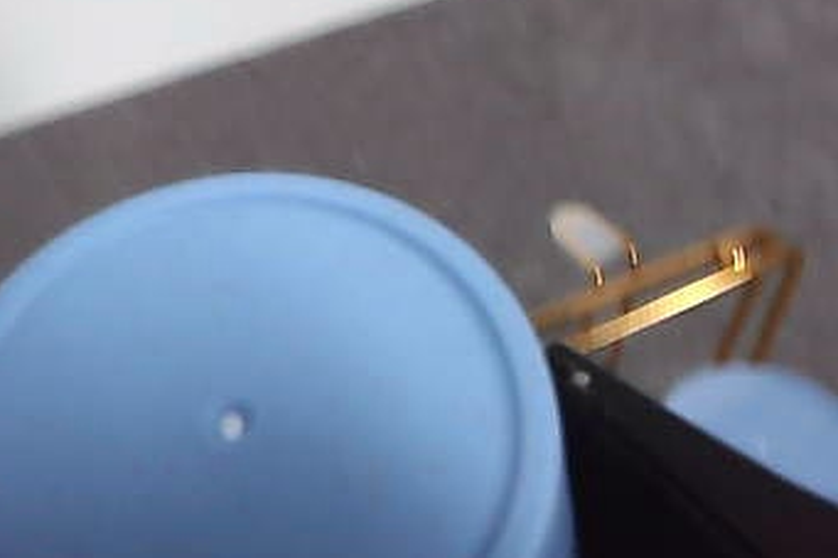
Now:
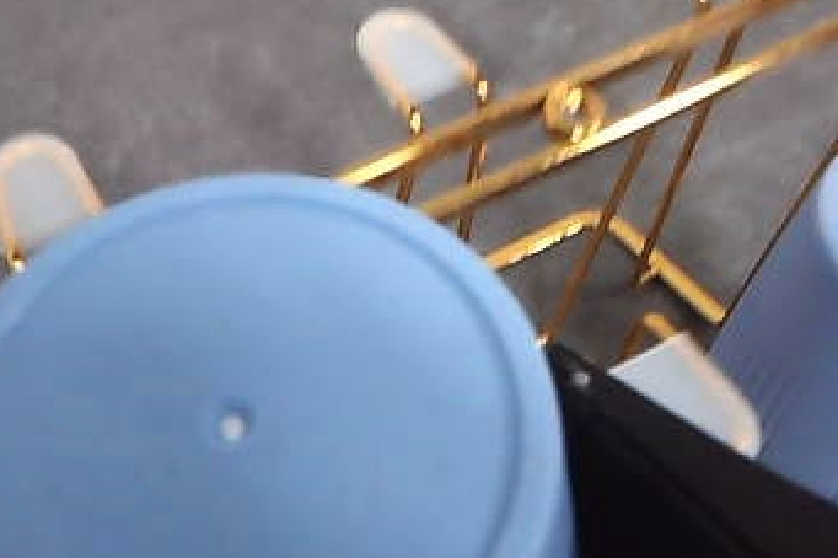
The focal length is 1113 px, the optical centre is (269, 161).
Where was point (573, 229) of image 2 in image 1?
hidden
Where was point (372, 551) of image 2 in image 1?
moved
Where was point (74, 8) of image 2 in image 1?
hidden
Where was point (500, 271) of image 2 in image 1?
hidden
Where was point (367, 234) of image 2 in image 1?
moved
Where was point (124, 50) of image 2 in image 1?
hidden
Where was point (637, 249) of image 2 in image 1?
hidden
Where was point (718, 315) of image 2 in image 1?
hidden
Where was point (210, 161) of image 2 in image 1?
hidden
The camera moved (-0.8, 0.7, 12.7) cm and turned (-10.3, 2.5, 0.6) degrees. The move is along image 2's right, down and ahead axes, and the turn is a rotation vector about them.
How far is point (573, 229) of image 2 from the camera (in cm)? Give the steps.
Match in image 1: hidden, so can't triangulate
Depth by eye ≈ 39.8 cm
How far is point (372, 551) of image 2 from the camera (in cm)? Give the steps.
Match in image 1: it moved, so can't triangulate
Depth by eye ≈ 8.6 cm
